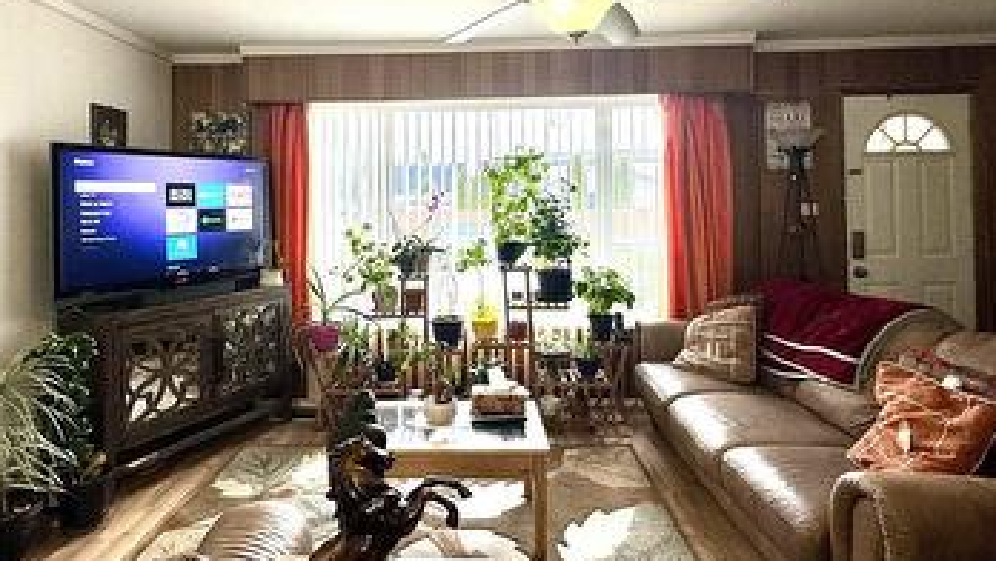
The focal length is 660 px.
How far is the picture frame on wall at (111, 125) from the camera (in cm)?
380.8
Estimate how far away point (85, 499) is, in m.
2.812
